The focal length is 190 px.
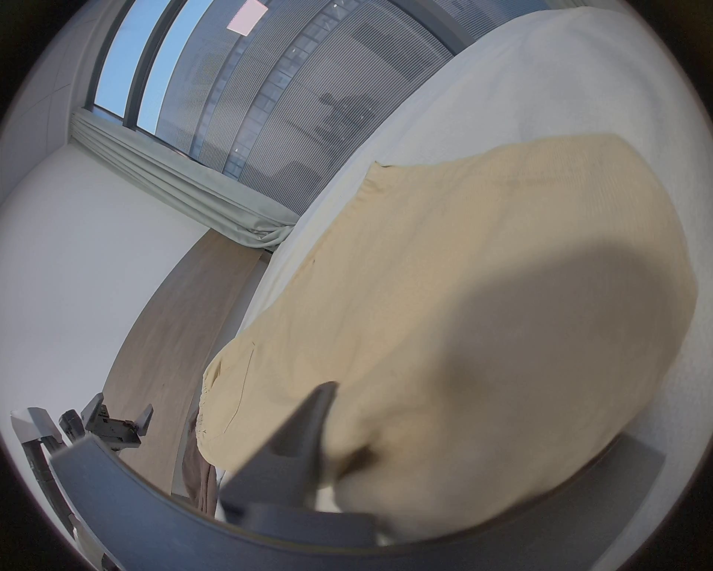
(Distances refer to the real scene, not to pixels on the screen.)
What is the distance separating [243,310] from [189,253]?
0.47m

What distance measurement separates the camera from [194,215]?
948 mm

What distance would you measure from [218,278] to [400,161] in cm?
109.1

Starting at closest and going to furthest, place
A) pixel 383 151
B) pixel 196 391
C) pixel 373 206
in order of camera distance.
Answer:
pixel 373 206 → pixel 383 151 → pixel 196 391

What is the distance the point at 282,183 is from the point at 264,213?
0.709 ft

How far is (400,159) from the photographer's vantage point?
0.630 ft

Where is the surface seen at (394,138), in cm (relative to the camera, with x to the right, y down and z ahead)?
(6.1, -23.2, 25.5)

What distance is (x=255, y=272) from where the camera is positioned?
1.09m

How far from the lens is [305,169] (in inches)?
39.04

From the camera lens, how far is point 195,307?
0.77 m

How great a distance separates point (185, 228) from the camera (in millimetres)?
946

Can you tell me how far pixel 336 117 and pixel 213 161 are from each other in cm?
79.9

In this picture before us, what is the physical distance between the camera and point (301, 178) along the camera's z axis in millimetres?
1030

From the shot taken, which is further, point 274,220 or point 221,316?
point 274,220

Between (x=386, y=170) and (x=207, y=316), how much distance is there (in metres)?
1.01

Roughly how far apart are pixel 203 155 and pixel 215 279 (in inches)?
31.84

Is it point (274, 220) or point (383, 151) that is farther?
point (274, 220)

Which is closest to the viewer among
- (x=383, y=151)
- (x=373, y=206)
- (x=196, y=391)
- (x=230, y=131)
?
(x=373, y=206)

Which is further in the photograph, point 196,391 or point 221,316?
point 221,316

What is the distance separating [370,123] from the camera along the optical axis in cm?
81.8

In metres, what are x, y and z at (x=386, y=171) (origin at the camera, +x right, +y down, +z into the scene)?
(0.035, -0.128, 0.194)

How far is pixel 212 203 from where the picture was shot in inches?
35.98

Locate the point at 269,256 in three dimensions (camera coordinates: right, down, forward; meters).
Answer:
(-0.570, -0.201, 1.213)
